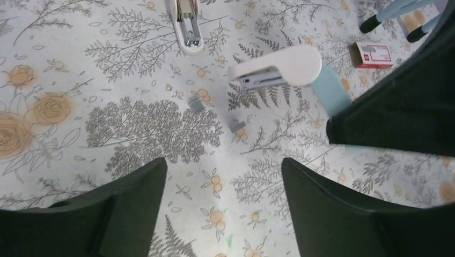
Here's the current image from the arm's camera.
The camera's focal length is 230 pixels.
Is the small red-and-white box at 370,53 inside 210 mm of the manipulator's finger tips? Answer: Nope.
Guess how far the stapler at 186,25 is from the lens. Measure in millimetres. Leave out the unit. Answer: 256
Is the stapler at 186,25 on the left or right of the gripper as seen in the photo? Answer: left
